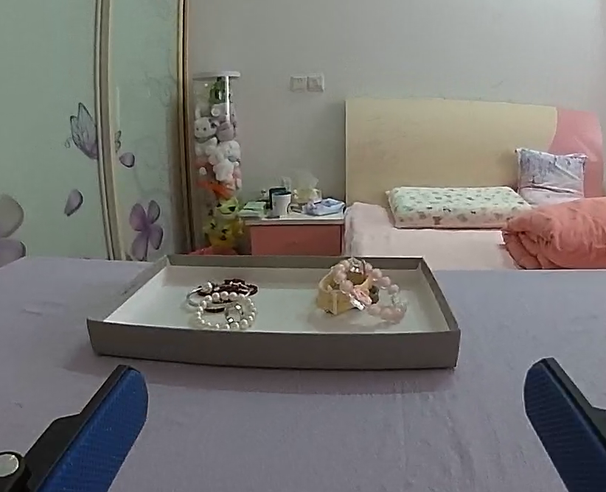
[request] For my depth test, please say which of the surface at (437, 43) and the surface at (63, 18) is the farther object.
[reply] The surface at (437, 43)
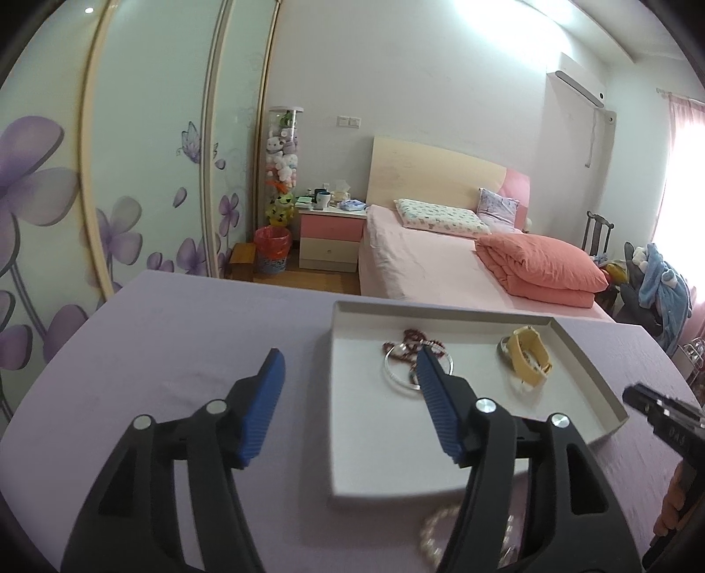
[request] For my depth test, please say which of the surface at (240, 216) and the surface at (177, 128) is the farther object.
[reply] The surface at (240, 216)
